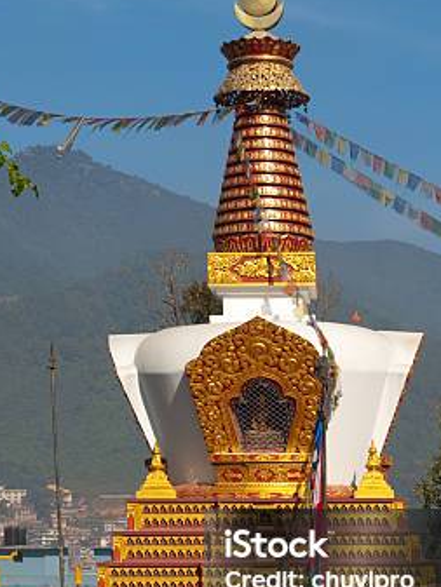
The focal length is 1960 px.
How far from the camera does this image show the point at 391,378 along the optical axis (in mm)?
35498

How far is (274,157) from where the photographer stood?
36767 millimetres

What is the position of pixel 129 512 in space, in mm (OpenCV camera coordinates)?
(-1487, 3599, 32107)

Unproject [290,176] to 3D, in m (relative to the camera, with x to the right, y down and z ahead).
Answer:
(1.30, -2.18, 36.87)

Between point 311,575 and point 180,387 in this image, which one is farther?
point 180,387

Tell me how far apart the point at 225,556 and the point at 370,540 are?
2.30m

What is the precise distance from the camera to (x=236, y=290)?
1386 inches

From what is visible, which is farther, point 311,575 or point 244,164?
point 244,164

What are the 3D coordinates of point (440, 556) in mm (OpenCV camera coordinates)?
(3531, 4228, 31400)

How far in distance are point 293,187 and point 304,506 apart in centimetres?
766

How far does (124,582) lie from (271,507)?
2.65 m

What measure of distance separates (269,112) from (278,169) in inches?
42.7

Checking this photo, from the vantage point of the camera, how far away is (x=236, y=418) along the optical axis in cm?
3406

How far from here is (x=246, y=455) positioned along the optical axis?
3341 cm

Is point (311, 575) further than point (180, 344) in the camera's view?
No

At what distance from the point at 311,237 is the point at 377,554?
7.97 metres

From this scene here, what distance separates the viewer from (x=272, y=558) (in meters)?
30.7

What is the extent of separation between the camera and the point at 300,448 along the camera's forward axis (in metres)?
33.4

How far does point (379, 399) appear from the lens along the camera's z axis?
35234 mm

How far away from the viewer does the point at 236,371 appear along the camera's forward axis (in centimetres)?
3388

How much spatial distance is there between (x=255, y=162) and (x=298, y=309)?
11.5ft
